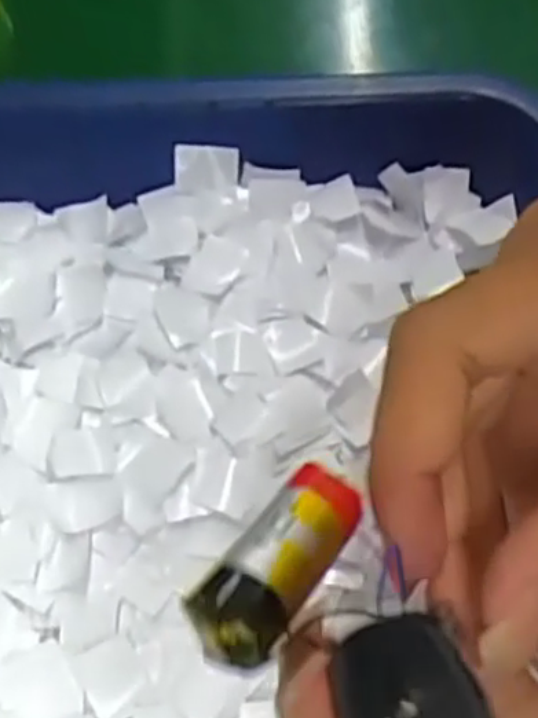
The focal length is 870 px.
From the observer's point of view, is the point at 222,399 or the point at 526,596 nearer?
the point at 526,596

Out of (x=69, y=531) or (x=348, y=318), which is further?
(x=348, y=318)

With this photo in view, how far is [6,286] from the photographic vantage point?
28.0 cm

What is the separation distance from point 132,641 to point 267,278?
0.115 m

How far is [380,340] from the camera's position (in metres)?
0.263

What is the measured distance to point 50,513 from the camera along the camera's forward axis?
23.4 cm

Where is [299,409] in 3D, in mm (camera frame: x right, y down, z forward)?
(9, 14, 245)

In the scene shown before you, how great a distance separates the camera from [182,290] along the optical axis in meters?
0.275

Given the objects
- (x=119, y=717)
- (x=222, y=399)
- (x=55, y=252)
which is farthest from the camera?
(x=55, y=252)

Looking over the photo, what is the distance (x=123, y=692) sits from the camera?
0.731 ft

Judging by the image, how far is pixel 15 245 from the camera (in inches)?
11.33

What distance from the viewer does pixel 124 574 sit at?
23.0 centimetres

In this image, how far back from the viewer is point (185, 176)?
0.293 metres

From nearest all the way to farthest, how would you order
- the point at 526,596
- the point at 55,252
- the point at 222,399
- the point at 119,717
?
1. the point at 526,596
2. the point at 119,717
3. the point at 222,399
4. the point at 55,252

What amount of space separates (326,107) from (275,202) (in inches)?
1.34

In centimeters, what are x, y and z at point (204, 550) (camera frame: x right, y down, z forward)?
(-1.7, 5.1, 23.2)

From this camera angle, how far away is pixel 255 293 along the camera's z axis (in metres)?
0.271

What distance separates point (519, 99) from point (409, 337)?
150 millimetres

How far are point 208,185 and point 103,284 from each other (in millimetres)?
49

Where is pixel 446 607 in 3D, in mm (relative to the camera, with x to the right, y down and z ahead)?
(33, 46, 158)

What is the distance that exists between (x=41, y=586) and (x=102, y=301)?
88 millimetres

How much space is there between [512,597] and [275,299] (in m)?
0.144
